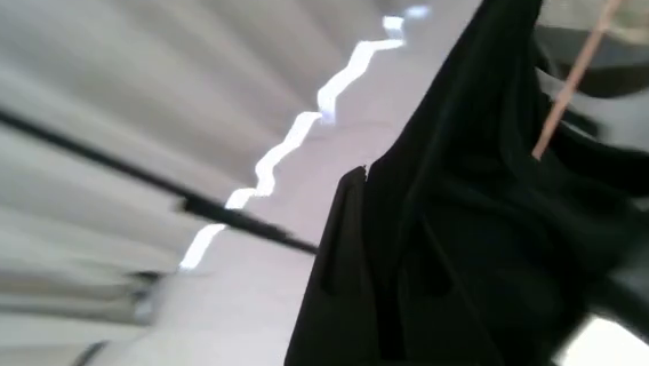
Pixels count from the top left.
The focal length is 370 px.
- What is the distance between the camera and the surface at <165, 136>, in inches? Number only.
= 50.0
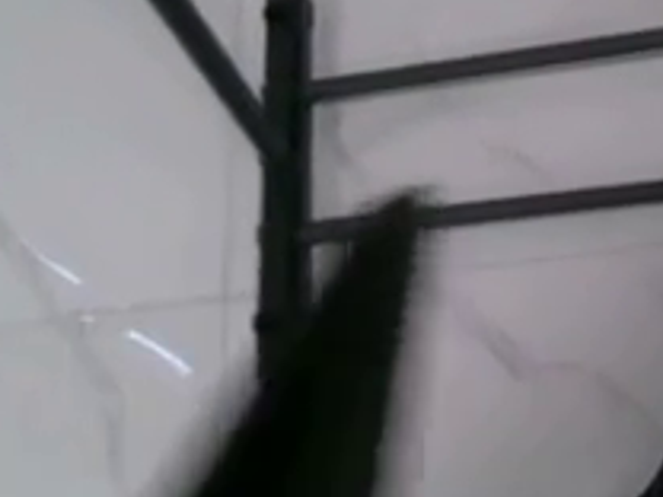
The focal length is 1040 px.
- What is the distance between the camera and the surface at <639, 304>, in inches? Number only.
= 32.0
